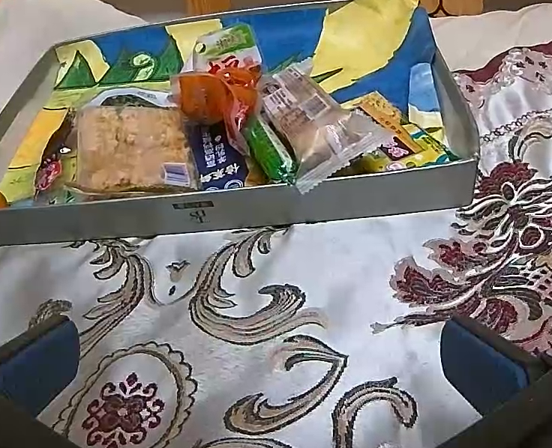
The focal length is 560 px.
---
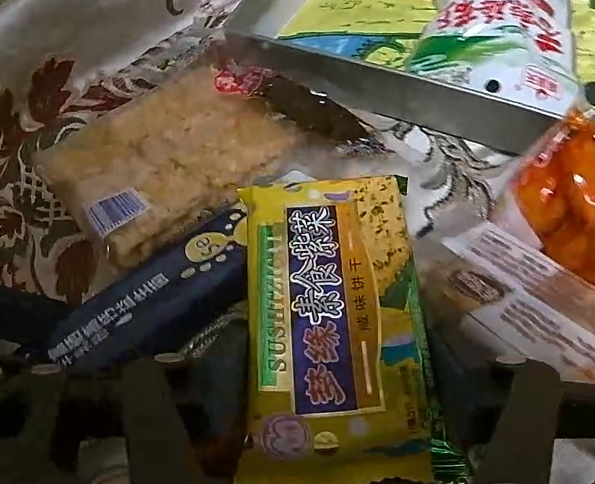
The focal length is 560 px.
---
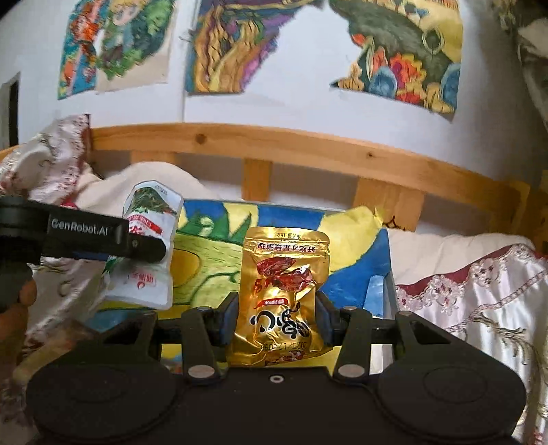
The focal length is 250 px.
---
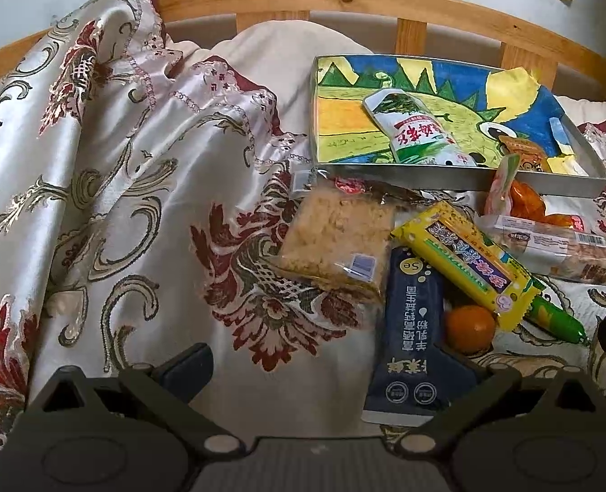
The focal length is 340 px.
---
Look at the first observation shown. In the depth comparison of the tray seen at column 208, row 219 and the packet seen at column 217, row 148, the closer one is the tray.
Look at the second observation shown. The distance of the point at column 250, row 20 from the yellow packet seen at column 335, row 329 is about 20.3 centimetres.
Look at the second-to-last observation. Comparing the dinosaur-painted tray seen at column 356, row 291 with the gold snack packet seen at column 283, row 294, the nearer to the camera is the gold snack packet.
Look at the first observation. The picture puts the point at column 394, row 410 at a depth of 18.1 centimetres.
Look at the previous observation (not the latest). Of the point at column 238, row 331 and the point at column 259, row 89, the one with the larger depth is the point at column 259, row 89.
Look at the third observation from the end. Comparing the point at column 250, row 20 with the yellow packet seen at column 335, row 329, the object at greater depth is the point at column 250, row 20.
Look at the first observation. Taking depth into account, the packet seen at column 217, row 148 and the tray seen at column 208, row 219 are 7.1 centimetres apart.
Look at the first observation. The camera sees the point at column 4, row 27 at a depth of 50.4 centimetres.
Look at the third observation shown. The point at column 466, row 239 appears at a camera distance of 30.3 centimetres.
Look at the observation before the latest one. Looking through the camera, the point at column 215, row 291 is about 29.4 centimetres away.
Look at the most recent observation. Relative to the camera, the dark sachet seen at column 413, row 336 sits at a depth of 18.2 centimetres.
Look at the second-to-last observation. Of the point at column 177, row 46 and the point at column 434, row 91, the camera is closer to the point at column 434, row 91.
